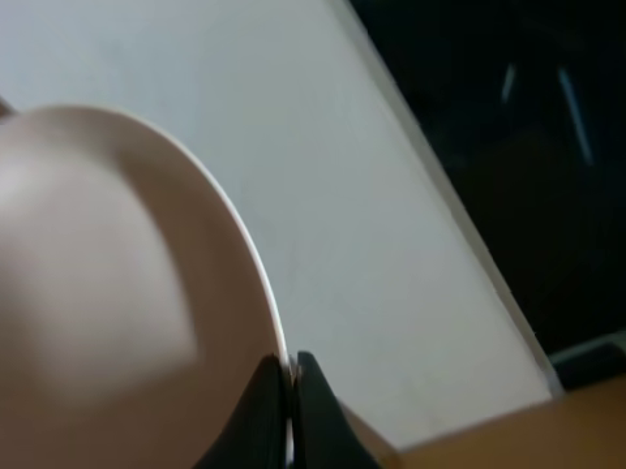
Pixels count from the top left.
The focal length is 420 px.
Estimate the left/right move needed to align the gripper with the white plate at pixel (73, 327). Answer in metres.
My estimate is 0.067m left.
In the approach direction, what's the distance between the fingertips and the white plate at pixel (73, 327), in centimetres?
3.9cm more.
